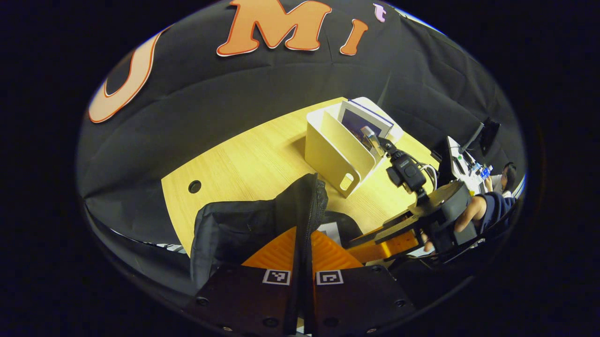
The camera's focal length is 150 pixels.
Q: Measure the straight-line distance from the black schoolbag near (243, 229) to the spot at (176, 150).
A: 40.8 centimeters.
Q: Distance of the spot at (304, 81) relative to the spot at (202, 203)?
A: 66.7 centimeters.
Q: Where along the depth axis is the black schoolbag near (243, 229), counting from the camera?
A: 33.2 centimeters.
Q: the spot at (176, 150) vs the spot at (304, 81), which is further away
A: The spot at (304, 81).
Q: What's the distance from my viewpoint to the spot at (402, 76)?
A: 58.1 centimeters.
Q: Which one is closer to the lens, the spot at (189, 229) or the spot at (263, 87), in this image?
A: The spot at (189, 229).
